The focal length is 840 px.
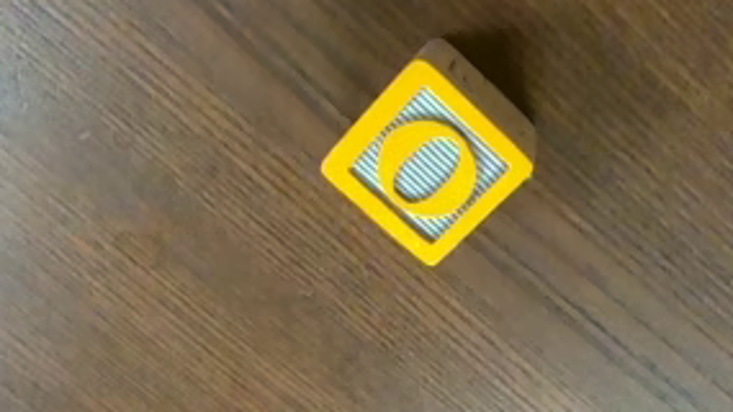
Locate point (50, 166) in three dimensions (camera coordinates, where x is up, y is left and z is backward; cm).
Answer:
(0.9, 7.7, -21.2)

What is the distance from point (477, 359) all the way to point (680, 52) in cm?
8.6

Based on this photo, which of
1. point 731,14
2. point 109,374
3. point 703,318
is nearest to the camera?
point 731,14

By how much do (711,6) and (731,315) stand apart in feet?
0.23

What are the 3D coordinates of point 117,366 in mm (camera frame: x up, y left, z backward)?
(-44, 67, -227)

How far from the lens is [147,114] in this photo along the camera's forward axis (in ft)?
0.66

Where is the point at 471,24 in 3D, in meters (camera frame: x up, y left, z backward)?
(0.038, -0.023, -0.181)

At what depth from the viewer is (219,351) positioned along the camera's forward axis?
0.719 ft

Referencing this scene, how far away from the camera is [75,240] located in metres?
0.22

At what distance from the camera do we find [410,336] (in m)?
0.21

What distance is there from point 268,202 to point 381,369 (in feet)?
0.17

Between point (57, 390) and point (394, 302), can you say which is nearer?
point (394, 302)

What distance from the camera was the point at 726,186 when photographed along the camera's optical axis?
0.591 feet

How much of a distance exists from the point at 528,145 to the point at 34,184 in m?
0.12

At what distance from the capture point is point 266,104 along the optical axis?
0.641 ft

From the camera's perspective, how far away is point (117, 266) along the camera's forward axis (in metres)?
0.22

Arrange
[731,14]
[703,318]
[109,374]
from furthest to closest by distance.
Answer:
[109,374] → [703,318] → [731,14]

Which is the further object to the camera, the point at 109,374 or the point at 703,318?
the point at 109,374

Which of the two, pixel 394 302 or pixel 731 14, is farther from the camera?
pixel 394 302

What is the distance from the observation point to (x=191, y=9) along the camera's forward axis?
0.631ft

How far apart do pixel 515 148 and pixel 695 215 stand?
5.4 centimetres

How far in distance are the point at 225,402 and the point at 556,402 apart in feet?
0.29

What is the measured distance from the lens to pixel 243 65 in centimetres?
19.4
